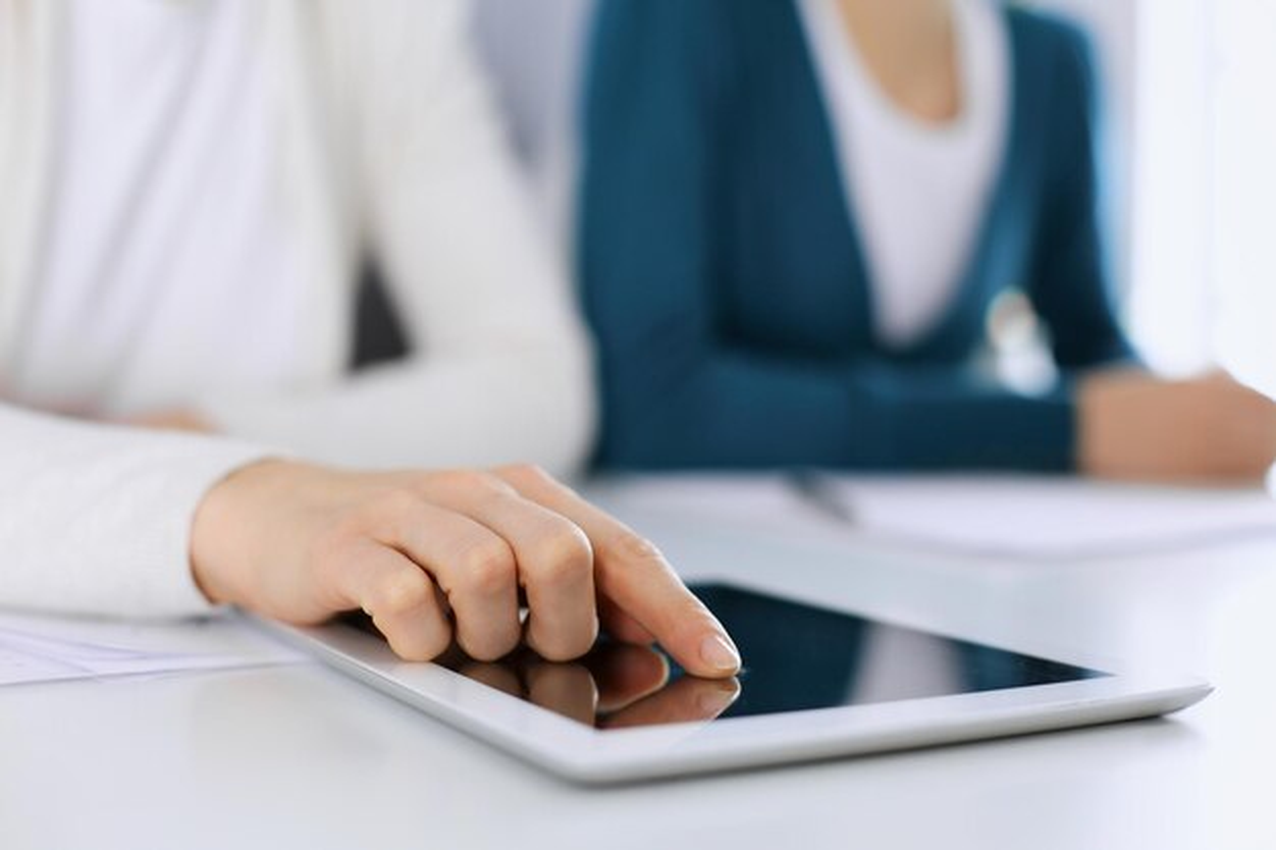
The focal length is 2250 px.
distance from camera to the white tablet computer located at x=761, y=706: 26.7 inches
